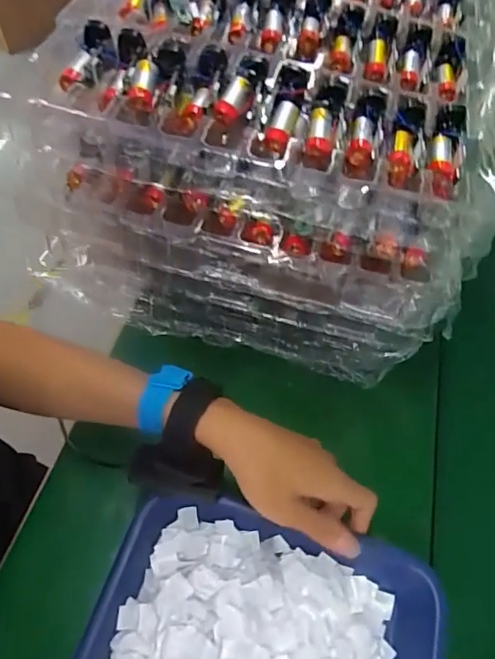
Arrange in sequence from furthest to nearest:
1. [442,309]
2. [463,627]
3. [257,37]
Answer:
[463,627] > [257,37] > [442,309]

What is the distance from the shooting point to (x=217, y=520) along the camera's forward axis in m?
0.404

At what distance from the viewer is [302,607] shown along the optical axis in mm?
374

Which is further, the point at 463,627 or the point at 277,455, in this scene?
the point at 463,627

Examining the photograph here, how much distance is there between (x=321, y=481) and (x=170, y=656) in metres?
0.165

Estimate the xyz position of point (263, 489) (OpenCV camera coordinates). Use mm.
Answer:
(12, 115, 348)

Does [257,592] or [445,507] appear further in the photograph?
[445,507]

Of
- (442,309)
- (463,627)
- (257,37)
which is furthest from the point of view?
(463,627)

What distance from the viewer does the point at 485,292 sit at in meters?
0.688

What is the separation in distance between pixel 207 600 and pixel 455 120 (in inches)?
15.32

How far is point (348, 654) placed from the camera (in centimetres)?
35.9

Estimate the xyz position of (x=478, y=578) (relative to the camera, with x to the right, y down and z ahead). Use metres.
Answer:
(0.322, 0.348, 0.663)

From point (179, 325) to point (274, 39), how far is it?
0.904 feet

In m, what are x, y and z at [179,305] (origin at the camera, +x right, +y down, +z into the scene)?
(-0.066, -0.023, 0.483)

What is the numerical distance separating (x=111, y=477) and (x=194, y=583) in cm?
18.0

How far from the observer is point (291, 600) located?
1.235ft

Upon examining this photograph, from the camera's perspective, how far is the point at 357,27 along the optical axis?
1.256 feet

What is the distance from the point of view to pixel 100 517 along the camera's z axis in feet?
1.677

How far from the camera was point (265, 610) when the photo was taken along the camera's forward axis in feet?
1.222

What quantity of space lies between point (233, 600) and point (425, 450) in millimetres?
423

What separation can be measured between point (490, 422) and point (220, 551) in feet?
1.602

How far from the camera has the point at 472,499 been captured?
27.34 inches
